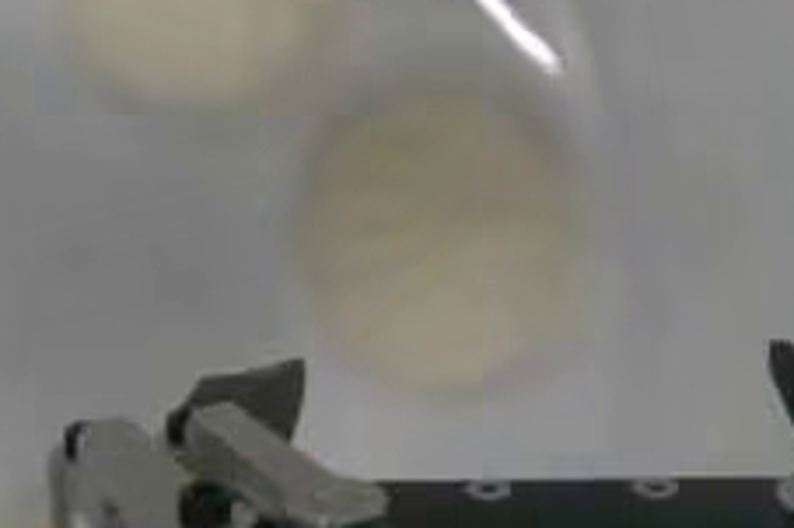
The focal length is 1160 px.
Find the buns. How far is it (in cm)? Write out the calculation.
Position in the image: (438, 232)
Edge pixels: (440, 75), (440, 396)
Apparent size = 396 − 75 = 321 px
Physical size ≈ 9.5 cm
Depth = focal length × physical size ÷ apparent size = 1160 × 9.5 ÷ 321 = 34.3 cm
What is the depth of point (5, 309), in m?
0.284
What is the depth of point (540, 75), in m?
0.356
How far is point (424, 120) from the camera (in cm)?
34.4
